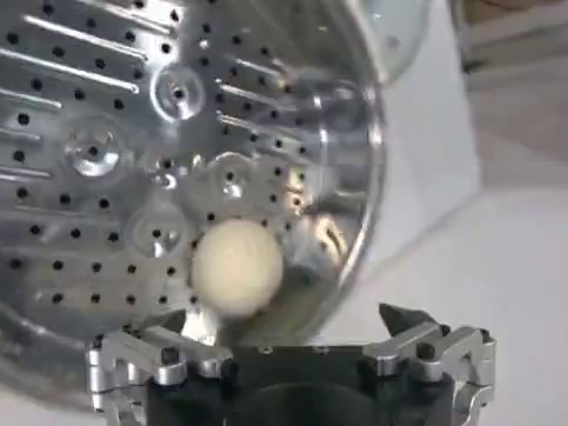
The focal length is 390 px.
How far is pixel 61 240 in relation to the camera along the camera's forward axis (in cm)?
25.1

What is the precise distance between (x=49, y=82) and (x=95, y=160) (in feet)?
0.180

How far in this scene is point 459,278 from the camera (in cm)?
53.3

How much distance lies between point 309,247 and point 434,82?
0.435m

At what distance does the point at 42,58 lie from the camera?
0.233 m

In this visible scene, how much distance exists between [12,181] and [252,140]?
171mm

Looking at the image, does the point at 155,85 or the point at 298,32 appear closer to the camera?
the point at 155,85

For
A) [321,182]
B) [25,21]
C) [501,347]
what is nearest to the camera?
[25,21]

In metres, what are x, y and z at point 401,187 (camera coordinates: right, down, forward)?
(0.185, -0.040, 0.615)

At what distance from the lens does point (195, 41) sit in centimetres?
28.1

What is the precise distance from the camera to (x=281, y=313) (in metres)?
0.294

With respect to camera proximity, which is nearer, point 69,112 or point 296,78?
point 69,112

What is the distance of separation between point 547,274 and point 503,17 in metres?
0.971

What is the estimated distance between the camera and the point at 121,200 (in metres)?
0.267

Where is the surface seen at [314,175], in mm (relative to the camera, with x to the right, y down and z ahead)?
(26, -32, 340)

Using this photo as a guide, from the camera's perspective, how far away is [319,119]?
337 millimetres

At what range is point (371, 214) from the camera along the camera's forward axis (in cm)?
29.6

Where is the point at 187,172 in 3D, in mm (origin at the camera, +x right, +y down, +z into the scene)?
(-73, -30, 287)

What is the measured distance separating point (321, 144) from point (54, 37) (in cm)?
21.1

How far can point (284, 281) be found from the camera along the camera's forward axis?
0.323 meters

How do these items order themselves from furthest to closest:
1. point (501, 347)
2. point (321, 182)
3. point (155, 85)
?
point (501, 347) > point (321, 182) > point (155, 85)

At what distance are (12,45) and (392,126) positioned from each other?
49.1 centimetres

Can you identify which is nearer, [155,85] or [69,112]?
[69,112]
